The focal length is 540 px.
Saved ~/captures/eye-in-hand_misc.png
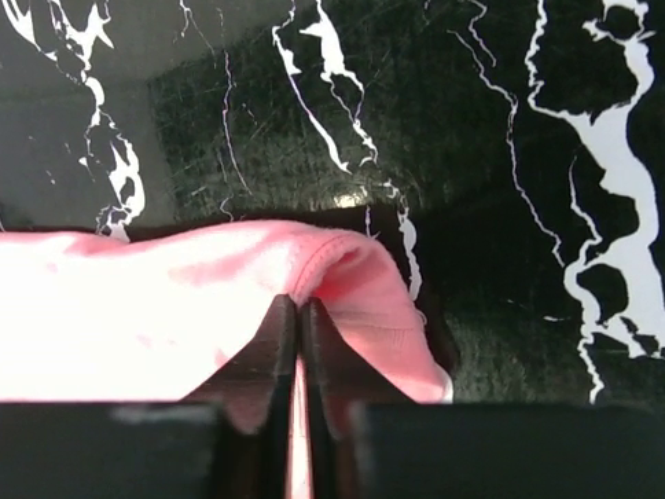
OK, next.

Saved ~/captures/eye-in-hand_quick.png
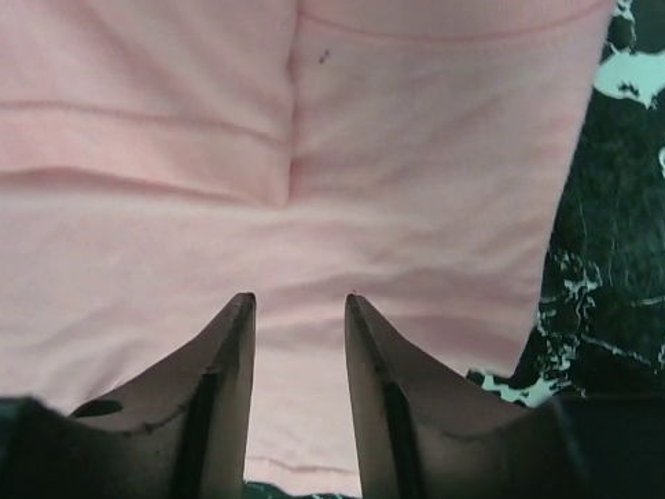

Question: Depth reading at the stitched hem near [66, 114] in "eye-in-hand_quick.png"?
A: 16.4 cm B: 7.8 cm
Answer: A

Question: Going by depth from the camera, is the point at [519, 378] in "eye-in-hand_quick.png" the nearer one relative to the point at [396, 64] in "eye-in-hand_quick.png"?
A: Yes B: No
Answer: B

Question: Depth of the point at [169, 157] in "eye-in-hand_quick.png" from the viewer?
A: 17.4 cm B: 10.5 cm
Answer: A

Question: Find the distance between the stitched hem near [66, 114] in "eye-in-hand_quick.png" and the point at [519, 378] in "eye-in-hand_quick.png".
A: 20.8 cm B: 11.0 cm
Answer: A

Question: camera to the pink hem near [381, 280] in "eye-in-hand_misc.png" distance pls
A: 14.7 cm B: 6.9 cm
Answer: A

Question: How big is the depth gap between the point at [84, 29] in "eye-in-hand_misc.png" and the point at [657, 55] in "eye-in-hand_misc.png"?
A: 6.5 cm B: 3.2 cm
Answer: A

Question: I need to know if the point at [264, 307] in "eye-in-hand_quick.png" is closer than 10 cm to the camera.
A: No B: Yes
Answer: A

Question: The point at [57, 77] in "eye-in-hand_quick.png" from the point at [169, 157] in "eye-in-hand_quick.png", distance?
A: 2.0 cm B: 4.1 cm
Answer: B

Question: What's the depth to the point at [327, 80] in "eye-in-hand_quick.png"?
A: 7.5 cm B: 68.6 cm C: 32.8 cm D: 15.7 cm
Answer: D

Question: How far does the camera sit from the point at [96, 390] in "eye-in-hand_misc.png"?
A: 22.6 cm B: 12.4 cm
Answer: A

